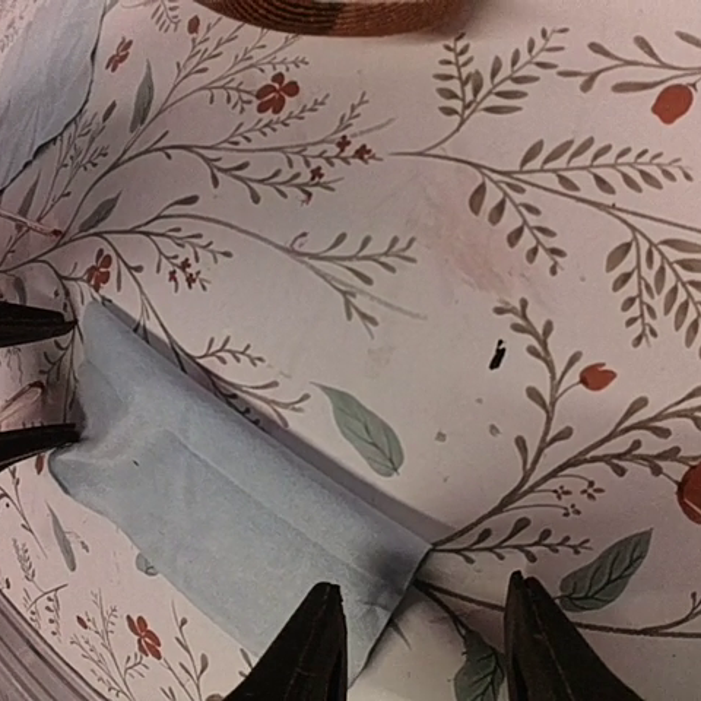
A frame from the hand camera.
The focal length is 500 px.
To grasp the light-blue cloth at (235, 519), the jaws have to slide left.
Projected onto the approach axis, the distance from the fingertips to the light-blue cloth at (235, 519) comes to twenty-seven millimetres.
